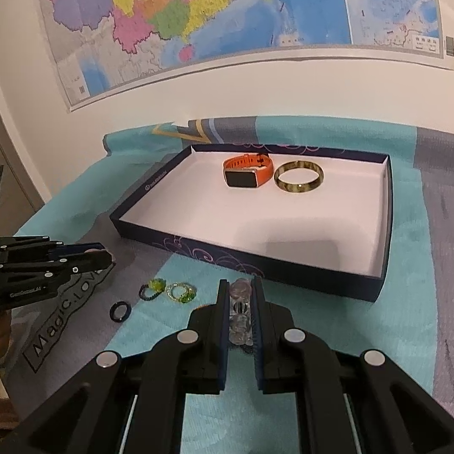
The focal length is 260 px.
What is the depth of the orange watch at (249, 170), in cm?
32.2
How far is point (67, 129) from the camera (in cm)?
71.8
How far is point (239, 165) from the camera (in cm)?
36.2
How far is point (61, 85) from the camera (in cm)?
58.4
